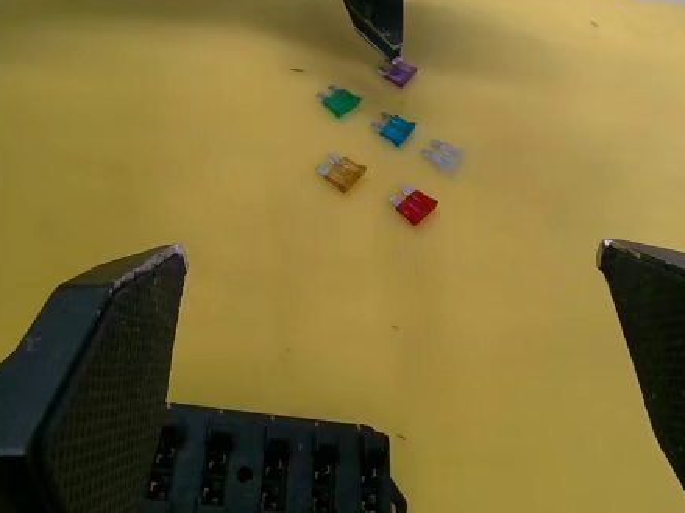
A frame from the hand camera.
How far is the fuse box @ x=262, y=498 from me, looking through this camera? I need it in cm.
Measured from the camera, the fuse box @ x=262, y=498 is 18 cm away.
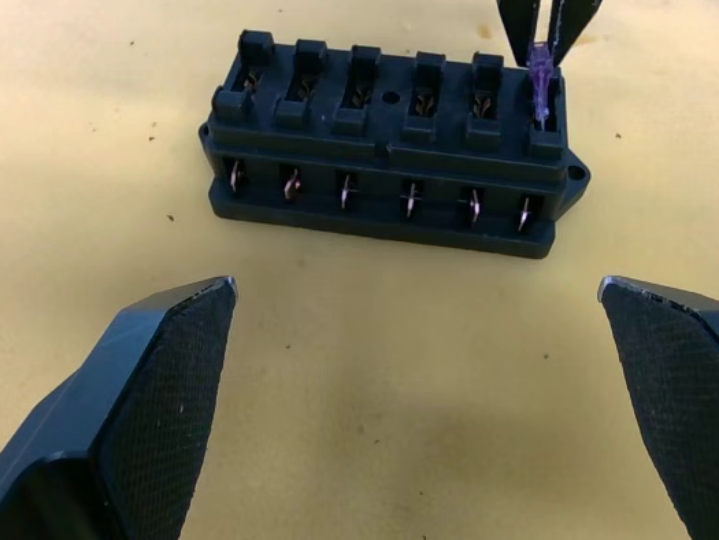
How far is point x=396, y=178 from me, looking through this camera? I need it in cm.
Measured from the camera, point x=396, y=178 is 14 cm away.
